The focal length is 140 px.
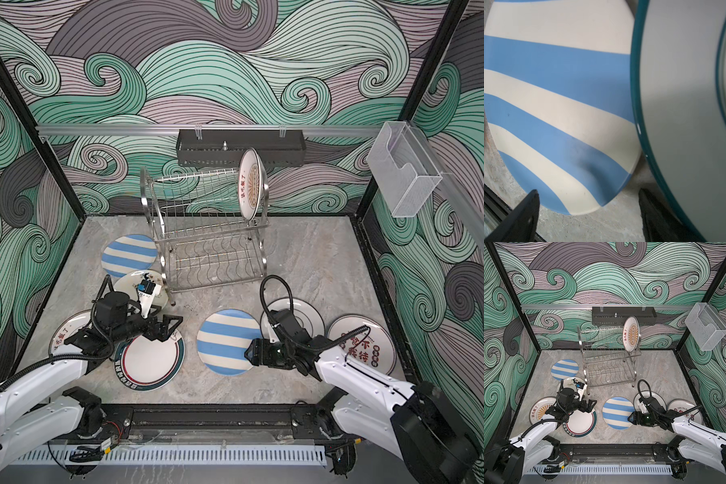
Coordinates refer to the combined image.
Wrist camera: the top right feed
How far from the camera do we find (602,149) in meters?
0.108

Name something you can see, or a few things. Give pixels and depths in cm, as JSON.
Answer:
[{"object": "striped plate", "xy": [556, 94], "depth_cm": 11.7}]

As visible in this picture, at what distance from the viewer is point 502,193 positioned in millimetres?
208

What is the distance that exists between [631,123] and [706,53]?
50 millimetres

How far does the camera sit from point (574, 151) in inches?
4.76

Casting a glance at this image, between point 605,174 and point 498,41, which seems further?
point 498,41

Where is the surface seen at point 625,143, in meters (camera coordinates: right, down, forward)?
(0.014, 0.015, 0.099)

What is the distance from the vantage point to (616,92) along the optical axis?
0.301 feet

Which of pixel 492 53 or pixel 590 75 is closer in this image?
pixel 590 75

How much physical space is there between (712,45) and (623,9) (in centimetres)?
5.0

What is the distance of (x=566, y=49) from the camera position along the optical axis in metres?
0.103

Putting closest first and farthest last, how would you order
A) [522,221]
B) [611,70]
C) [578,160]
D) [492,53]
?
[522,221], [611,70], [578,160], [492,53]

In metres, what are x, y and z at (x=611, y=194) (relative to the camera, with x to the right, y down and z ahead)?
(0.004, 0.049, 0.099)

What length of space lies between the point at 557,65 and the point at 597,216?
13.0 centimetres

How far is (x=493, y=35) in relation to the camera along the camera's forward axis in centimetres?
13.8

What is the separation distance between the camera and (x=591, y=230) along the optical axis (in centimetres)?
13.0

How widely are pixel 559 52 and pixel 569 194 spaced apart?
12.2 cm

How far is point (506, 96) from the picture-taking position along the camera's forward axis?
0.492ft
